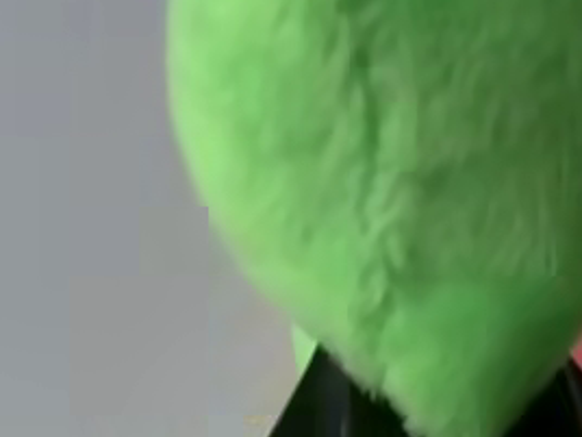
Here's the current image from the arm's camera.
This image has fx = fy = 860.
Question: how far away is pixel (337, 316) from the camera in this shot
(A) 104 mm
(B) 180 mm
(C) 35 mm
(D) 60 mm
Answer: (D)

Question: Camera distance of pixel (400, 359)?
(A) 60 mm
(B) 21 mm
(C) 36 mm
Answer: (A)

Question: I'd like the distance from the camera to pixel (346, 316).
(A) 158 mm
(B) 97 mm
(C) 257 mm
(D) 60 mm
Answer: (D)

Question: Depth to pixel (283, 183), please.
(A) 61 mm
(B) 129 mm
Answer: (A)

Question: Estimate the camera's range to pixel (470, 40).
(A) 34 mm
(B) 62 mm
Answer: (B)

